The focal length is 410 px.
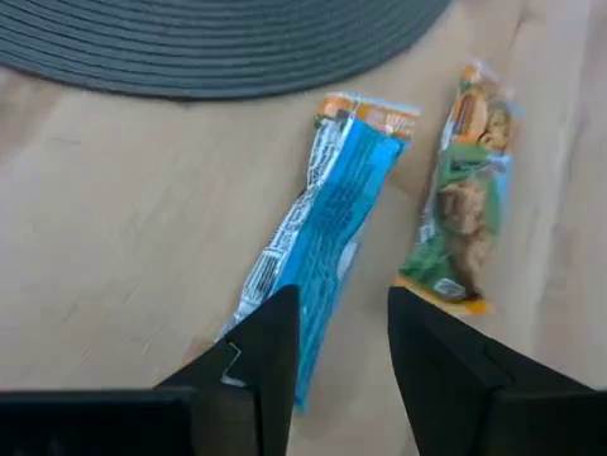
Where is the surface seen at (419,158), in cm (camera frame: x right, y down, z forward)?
(5.5, -3.3, 19.5)

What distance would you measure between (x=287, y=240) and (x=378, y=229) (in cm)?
5.0

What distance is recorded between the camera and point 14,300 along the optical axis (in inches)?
5.35

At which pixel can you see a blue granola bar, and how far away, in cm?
(329, 228), 15.0 cm

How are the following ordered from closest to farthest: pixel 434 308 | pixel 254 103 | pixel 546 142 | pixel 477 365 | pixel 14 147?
pixel 477 365 → pixel 434 308 → pixel 14 147 → pixel 254 103 → pixel 546 142

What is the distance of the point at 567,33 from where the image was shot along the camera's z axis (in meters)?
0.253

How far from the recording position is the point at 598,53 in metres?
0.255

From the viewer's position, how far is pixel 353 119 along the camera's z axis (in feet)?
0.553

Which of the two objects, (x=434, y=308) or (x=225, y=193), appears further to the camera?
(x=225, y=193)

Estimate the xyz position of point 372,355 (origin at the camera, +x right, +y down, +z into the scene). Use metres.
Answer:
(0.027, 0.050, 0.161)

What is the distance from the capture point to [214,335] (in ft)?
0.487

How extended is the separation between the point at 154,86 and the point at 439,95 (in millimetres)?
138

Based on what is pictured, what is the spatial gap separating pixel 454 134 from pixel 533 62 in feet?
0.311

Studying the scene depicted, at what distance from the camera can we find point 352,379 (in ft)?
0.511

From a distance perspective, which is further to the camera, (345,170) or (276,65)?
(276,65)

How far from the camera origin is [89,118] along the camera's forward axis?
0.526 ft

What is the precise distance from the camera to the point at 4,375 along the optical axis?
129 millimetres

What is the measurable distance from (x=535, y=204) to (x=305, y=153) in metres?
0.120
